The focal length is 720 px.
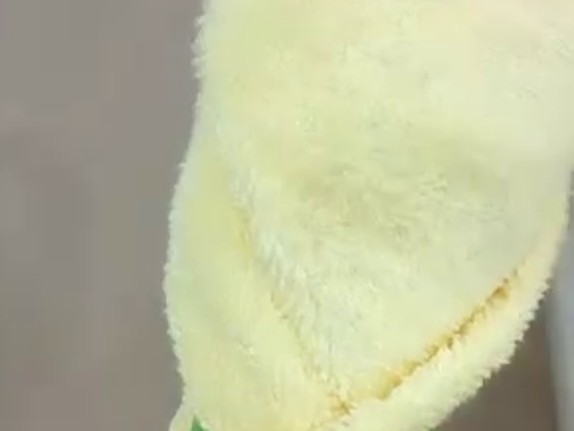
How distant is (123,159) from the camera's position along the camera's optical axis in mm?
322

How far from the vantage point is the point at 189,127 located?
0.324 m

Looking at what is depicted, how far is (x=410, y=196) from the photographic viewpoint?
99mm

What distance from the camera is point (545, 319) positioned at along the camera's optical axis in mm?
351

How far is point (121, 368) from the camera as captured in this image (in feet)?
1.077

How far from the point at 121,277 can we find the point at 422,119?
0.827 feet

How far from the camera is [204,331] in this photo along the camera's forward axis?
0.375ft

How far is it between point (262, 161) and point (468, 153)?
3.0 centimetres

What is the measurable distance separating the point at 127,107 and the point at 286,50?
23.2cm

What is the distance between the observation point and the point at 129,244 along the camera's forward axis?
325 millimetres

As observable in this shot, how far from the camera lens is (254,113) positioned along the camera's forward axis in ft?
0.341

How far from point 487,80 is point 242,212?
4.1 cm

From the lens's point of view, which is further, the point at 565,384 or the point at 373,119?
the point at 565,384

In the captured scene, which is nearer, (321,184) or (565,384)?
(321,184)

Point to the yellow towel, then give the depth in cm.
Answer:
(384,151), 9.8 cm

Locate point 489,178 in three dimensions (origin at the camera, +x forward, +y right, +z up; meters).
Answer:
(0.098, 0.028, 0.005)

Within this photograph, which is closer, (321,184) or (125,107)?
(321,184)

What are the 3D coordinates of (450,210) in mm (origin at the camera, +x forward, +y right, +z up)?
(99, 23, 1)
